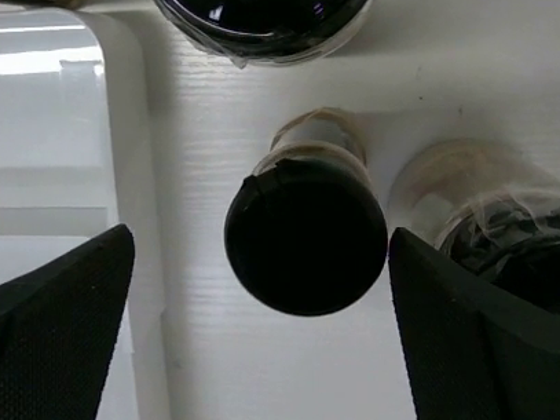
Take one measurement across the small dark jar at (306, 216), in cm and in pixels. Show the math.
Real span ≈ 3.7 cm
Opposite edges: (225, 240), (374, 197)
Apparent span = √((374 - 225)² + (240 - 197)²) = 155 px
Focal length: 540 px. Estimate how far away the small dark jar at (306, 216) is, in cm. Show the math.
Depth = focal length × real span / apparent span = 540 × 3.7 / 155 = 12.9 cm
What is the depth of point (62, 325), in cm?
10.3
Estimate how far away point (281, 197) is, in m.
0.13
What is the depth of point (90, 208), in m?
0.25
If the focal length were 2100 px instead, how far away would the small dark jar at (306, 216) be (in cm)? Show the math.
Depth = focal length × real span / apparent span = 2100 × 3.7 / 155 = 50.1 cm
